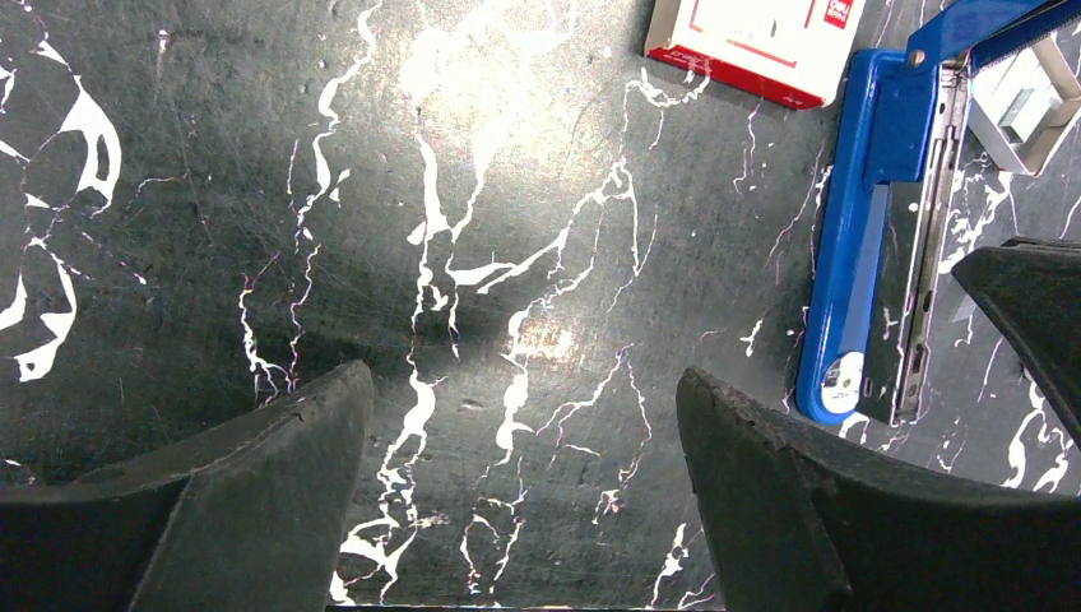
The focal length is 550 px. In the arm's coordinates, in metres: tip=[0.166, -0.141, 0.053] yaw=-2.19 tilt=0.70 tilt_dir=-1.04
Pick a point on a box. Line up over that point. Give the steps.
Box: pixel (768, 45)
Going straight down, the gripper lands at: (483, 335)
Offset right in the image ≈ 0.090 m
Offset up in the image ≈ 0.094 m
Image right, in the arm's axes = (cos(yaw), sin(yaw)) = (cos(-2.19), sin(-2.19)) = (-0.580, -0.814)
Image up, in the arm's axes = (-sin(yaw), cos(yaw)) = (0.814, -0.580)
Move = offset right × image right + offset up × image up = 0.090 × (-0.580, -0.814) + 0.094 × (0.814, -0.580) = (0.024, -0.128) m
Goal = tip + move = (0.166, -0.141) + (0.024, -0.128) = (0.190, -0.269) m
Length of the move = √(0.024² + (-0.128)²) = 0.130 m
Lined up before moving (within 0.02 m)? 0.130 ≥ 0.02, so no
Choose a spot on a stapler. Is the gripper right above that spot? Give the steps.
Stapler: pixel (906, 92)
Going straight down, the gripper lands at: (483, 335)
Offset right in the image ≈ 0.149 m
Offset up in the image ≈ 0.083 m
Image right, in the arm's axes = (cos(yaw), sin(yaw)) = (cos(-2.19), sin(-2.19)) = (-0.580, -0.814)
Image up, in the arm's axes = (-sin(yaw), cos(yaw)) = (0.814, -0.580)
Move = offset right × image right + offset up × image up = 0.149 × (-0.580, -0.814) + 0.083 × (0.814, -0.580) = (-0.019, -0.169) m
Goal = tip + move = (0.166, -0.141) + (-0.019, -0.169) = (0.147, -0.310) m
Length of the move = √((-0.019)² + (-0.169)²) = 0.170 m
Lined up (within 0.02 m)? 0.170 ≥ 0.02, so no
